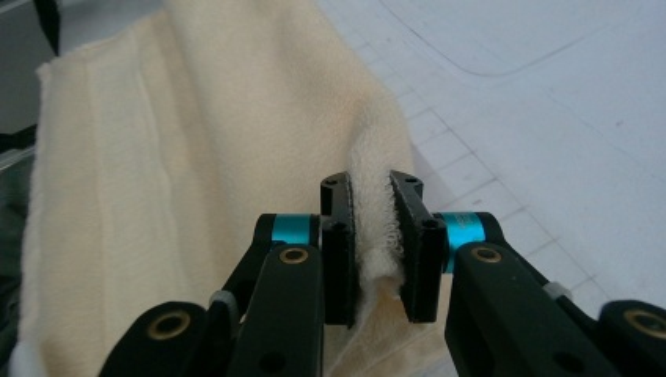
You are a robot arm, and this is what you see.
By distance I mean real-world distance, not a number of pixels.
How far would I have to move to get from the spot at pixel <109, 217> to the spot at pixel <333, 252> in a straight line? Roughly 19.0 centimeters
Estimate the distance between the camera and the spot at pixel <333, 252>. Roughly 7.8 centimeters
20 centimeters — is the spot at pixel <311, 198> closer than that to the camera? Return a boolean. True
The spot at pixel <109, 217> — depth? Roughly 20.9 centimeters
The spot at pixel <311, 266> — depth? Roughly 6.5 centimeters
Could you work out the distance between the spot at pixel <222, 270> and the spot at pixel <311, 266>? Roughly 12.4 centimeters
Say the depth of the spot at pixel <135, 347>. Roughly 4.8 centimeters
